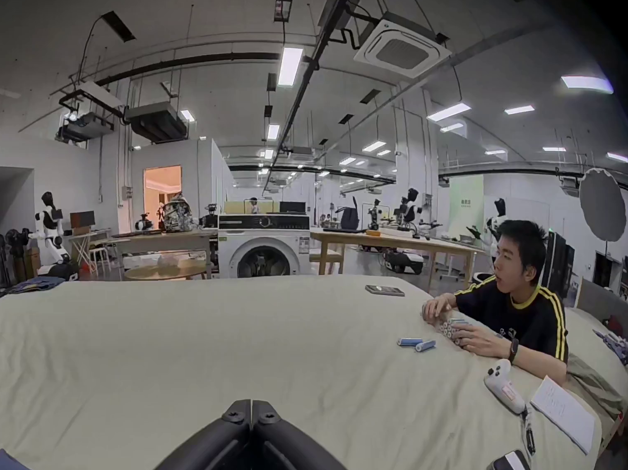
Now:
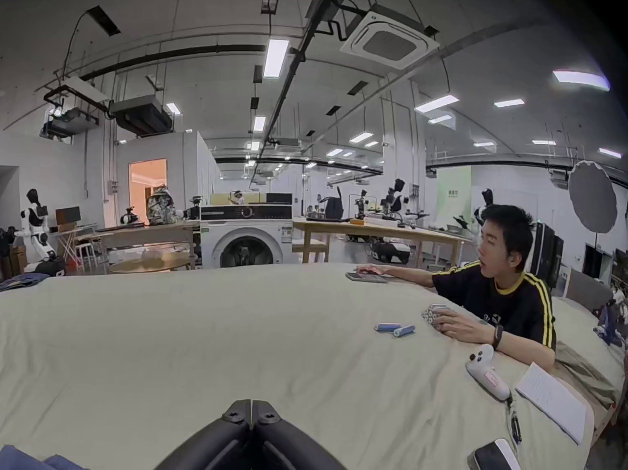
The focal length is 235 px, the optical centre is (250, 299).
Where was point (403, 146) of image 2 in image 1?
[416, 155]
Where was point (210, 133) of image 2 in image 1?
[224, 141]
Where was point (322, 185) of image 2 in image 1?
[334, 194]
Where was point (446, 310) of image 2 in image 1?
[465, 325]
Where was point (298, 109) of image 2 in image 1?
[311, 117]
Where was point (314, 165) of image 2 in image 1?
[327, 174]
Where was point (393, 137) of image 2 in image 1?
[406, 145]
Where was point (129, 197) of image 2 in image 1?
[144, 203]
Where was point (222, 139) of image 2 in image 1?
[236, 147]
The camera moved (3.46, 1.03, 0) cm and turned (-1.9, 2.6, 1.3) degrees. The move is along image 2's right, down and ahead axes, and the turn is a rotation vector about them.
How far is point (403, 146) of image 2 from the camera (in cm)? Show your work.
In image 1: (416, 155)
Lens distortion: too large to triangulate
Depth by eye ≈ 461.6 cm
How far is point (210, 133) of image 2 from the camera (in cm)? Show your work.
In image 1: (224, 141)
Lens distortion: too large to triangulate
Depth by eye ≈ 694.9 cm
